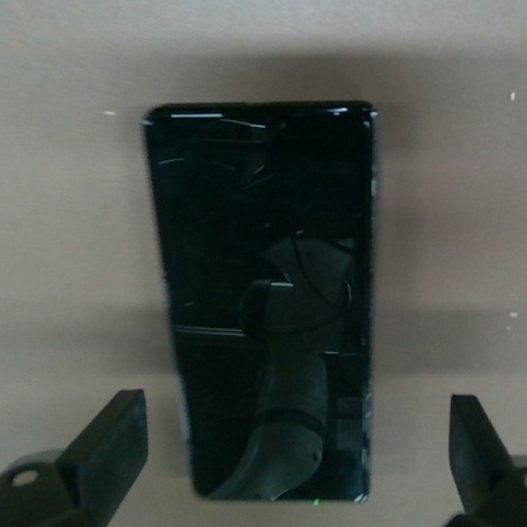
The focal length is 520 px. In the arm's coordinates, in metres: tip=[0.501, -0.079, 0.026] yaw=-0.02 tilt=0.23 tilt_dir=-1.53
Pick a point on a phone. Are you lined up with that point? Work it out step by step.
Phone: at (263, 186)
Going straight down, the gripper lands at: (304, 368)
Offset right in the picture: about -0.010 m
Offset up in the picture: about 0.067 m
Picture right, in the arm's axes = (cos(yaw), sin(yaw)) = (cos(-0.02), sin(-0.02)) = (1.000, -0.020)
Picture up, in the arm's axes = (-sin(yaw), cos(yaw)) = (0.020, 1.000)
Move = offset right * picture right + offset up * picture up = -0.010 * (1.000, -0.020) + 0.067 * (0.020, 1.000) = (-0.009, 0.067) m
Goal = tip + move = (0.501, -0.079) + (-0.009, 0.067) = (0.492, -0.012) m
Distance to move = sqrt((-0.009)^2 + 0.067^2) = 0.068 m
Lined up (within 0.02 m)? 0.068 >= 0.02, so no
